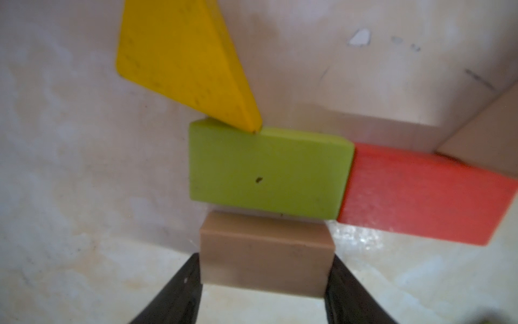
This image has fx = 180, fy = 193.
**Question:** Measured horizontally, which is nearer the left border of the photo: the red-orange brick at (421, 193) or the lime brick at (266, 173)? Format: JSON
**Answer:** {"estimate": "the lime brick"}

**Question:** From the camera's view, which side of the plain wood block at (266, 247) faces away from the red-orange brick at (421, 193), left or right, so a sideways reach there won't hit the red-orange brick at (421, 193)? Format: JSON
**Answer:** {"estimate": "left"}

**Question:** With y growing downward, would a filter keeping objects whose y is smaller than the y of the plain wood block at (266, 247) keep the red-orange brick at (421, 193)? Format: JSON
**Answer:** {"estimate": "yes"}

